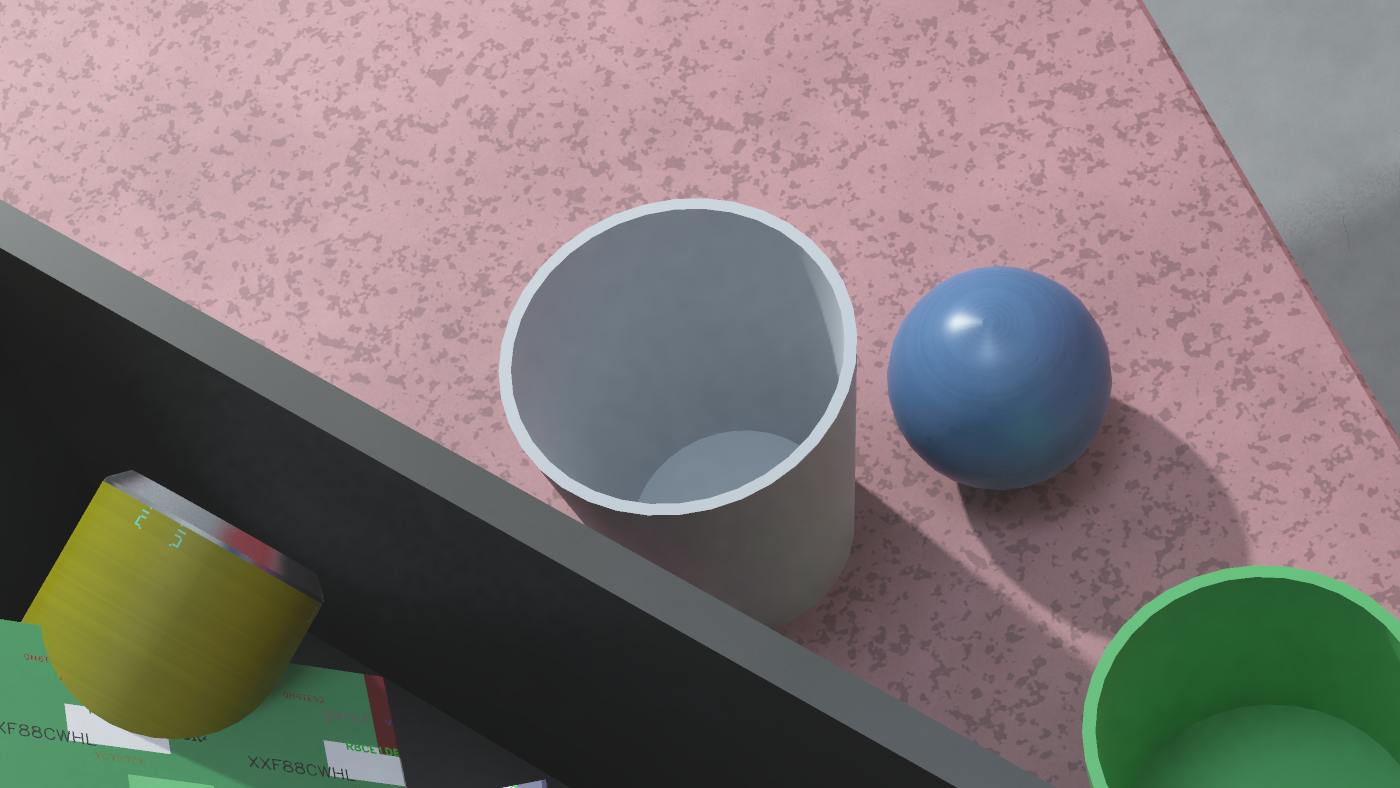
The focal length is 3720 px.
Which sits further from the lens, the point at (237, 642) or the cup at (696, 397)?
A. the point at (237, 642) B. the cup at (696, 397)
B.
Less than 2000 millimeters between the lens and the point at (252, 149)?
A. Yes B. No
A.
Depth to the point at (115, 17), please.
A. 1081 millimeters B. 1689 millimeters
A.
Is the ball at (999, 378) located more distant from the camera compared to the point at (861, 737)?
A. Yes B. No
A.
